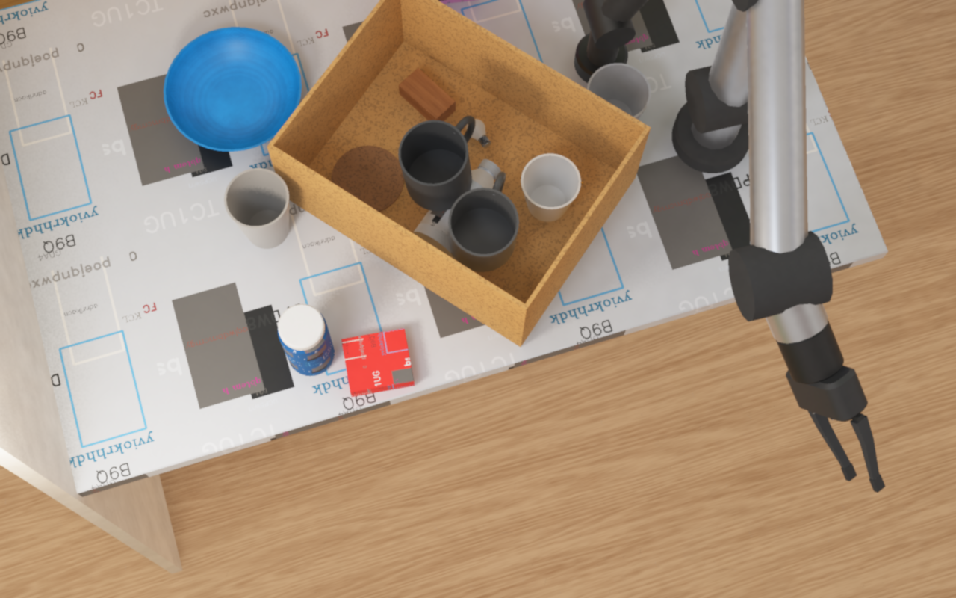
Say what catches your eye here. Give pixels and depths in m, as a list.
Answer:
- bulb (480, 134): 1.999 m
- mug (437, 162): 1.927 m

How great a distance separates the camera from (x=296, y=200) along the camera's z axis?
1.969 metres

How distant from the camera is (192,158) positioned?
2.008m

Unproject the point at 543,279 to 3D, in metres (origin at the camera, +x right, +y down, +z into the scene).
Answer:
(0.082, -0.024, 1.780)

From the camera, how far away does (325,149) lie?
6.600ft

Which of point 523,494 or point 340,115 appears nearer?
point 340,115

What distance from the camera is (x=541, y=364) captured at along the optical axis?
105.75 inches

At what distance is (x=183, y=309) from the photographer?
1.939m

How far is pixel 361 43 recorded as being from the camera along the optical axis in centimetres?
191.1

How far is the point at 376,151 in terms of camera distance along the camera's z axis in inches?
79.05

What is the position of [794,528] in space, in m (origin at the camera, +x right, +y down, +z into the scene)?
(0.581, 0.422, 2.597)

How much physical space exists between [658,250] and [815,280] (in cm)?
42.4

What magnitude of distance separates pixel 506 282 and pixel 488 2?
0.438 m

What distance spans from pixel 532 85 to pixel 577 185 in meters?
0.151

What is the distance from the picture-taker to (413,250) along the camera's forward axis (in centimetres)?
183.7

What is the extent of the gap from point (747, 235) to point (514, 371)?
2.609ft

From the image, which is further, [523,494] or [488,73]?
[523,494]
